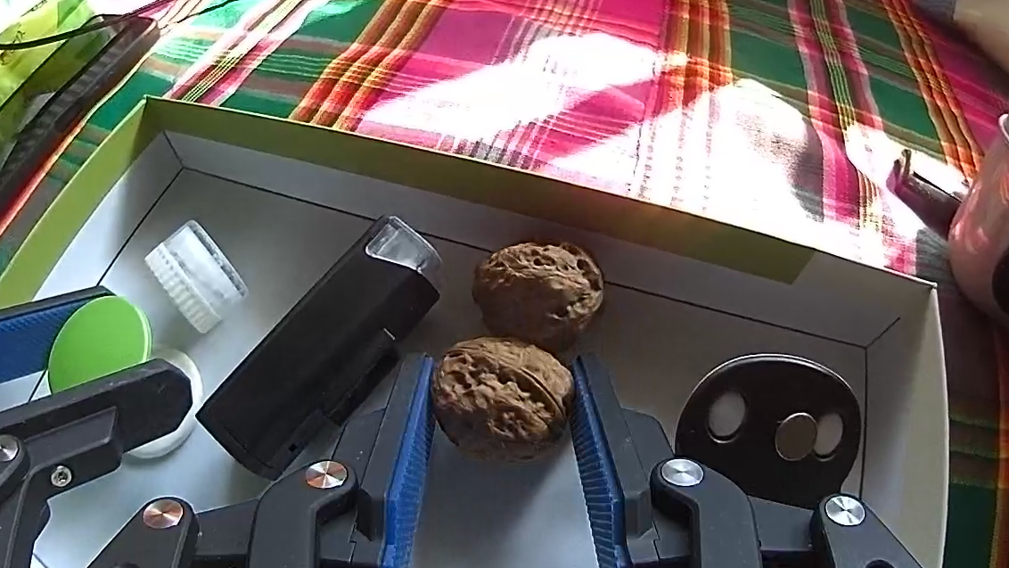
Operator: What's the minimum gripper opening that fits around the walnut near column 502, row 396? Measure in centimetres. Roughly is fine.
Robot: About 3 centimeters.
